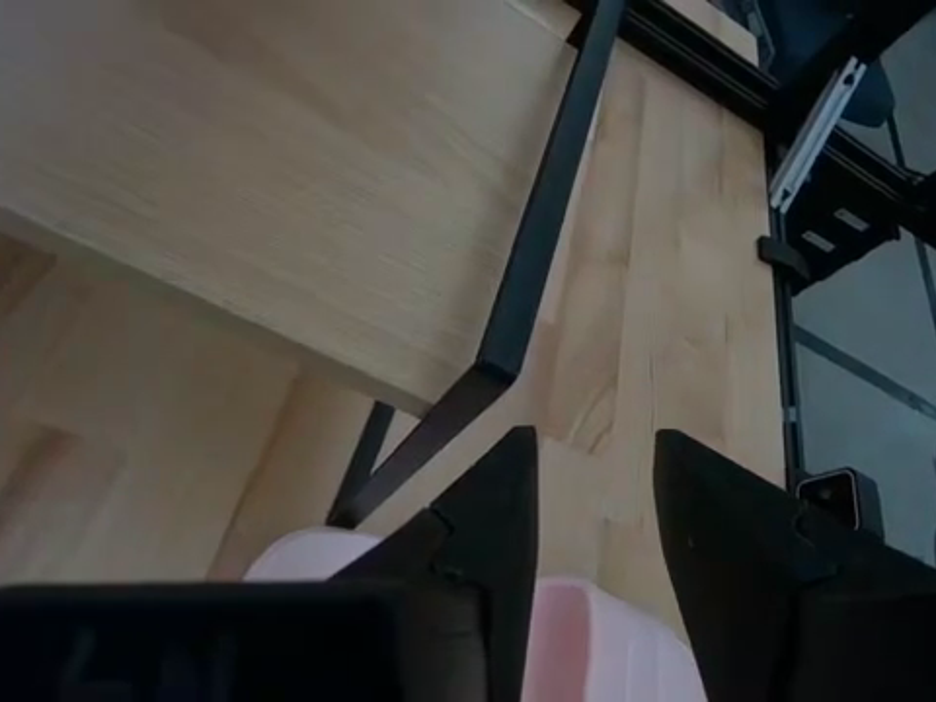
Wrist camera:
the pale pink slide at [605, 656] left/right of gripper: right
fingers-to-pale pink slide at [605, 656] vertical offset, gripper frame (centimetres; positive means down): +15
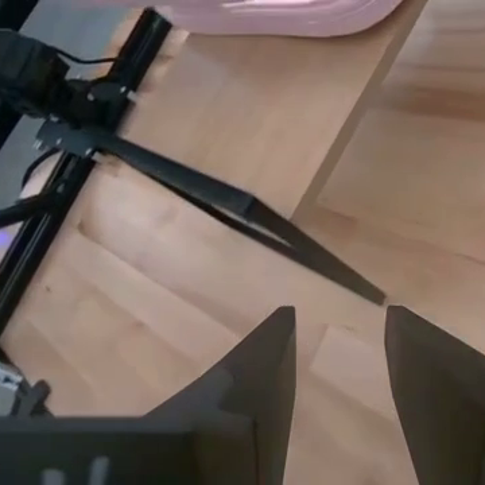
the pale pink slide at [295, 22] left/right of gripper: left
fingers-to-pale pink slide at [295, 22] vertical offset, gripper frame (centimetres; use signs: + is down): -9
